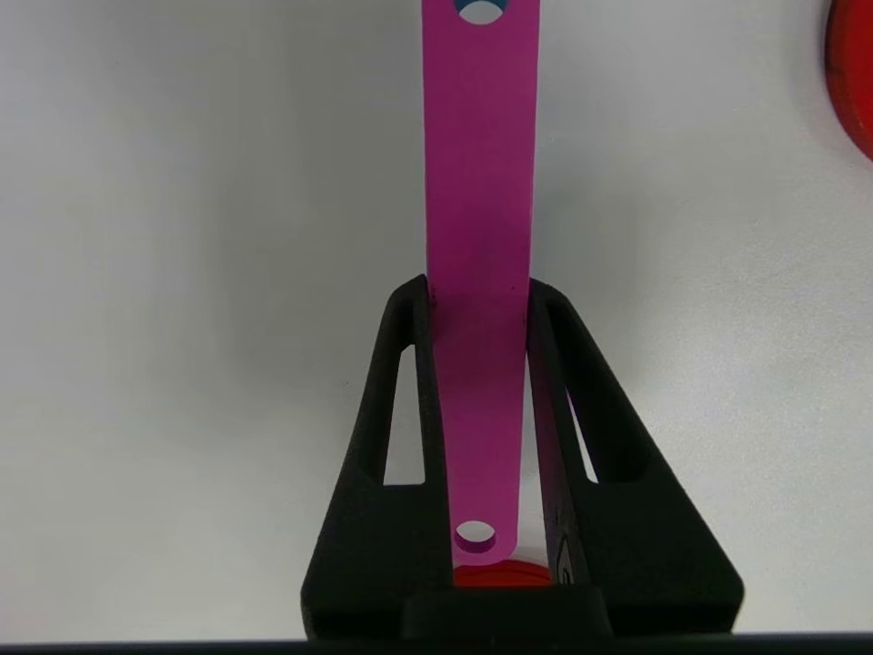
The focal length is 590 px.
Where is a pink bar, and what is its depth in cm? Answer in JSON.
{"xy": [480, 57], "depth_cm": 10.0}
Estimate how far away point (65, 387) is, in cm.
16.7
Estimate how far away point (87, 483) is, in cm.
17.6
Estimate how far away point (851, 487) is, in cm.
15.3
